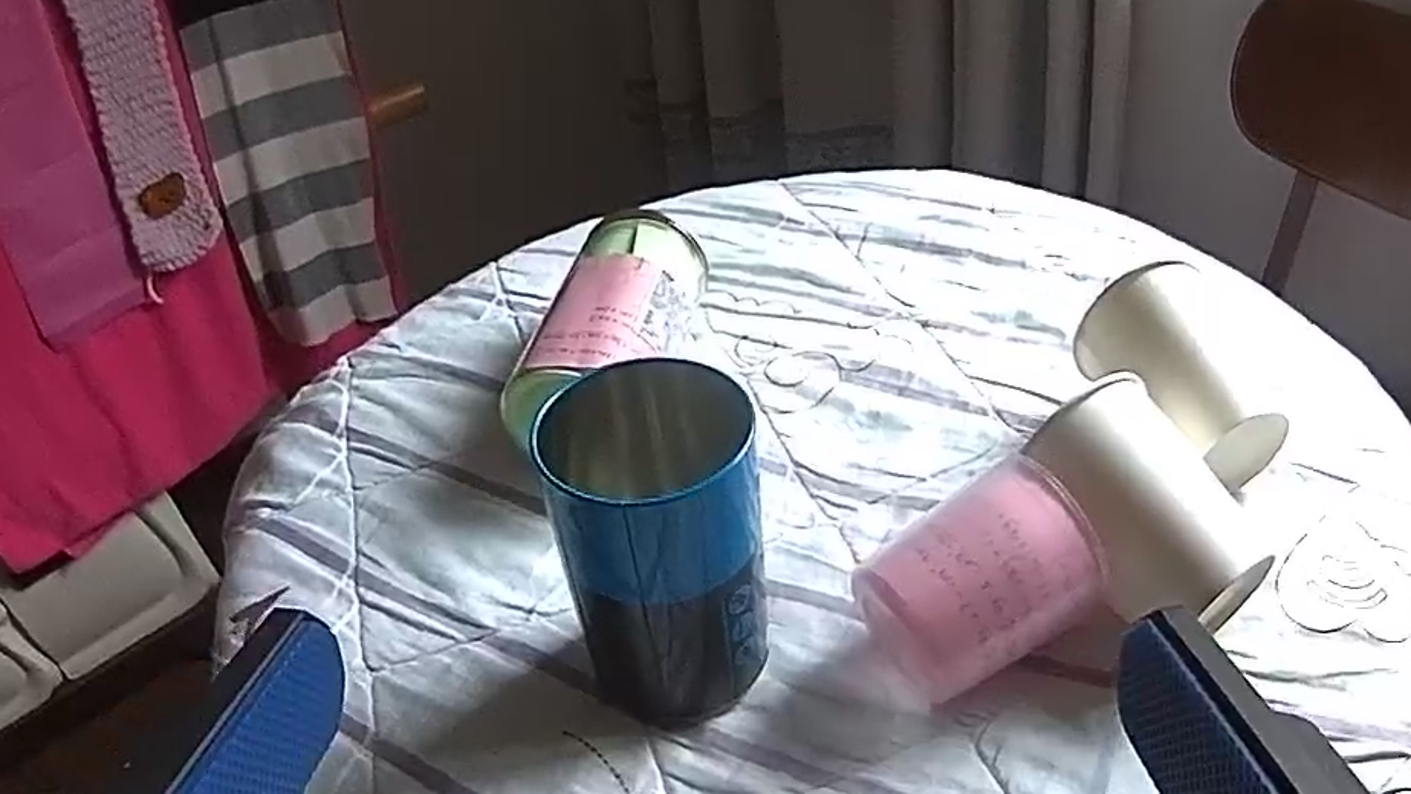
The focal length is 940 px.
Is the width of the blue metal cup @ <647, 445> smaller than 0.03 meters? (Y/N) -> N.
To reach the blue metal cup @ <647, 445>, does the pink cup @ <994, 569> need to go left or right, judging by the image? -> Left.
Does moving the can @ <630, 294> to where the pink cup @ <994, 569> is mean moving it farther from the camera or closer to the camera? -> Closer.
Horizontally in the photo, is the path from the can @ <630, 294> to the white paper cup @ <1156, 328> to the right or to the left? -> Right.
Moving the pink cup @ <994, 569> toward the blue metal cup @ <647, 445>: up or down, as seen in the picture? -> Up.
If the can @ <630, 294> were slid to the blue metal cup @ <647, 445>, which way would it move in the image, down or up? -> Down.
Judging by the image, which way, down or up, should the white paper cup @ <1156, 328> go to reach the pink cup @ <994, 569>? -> Down.
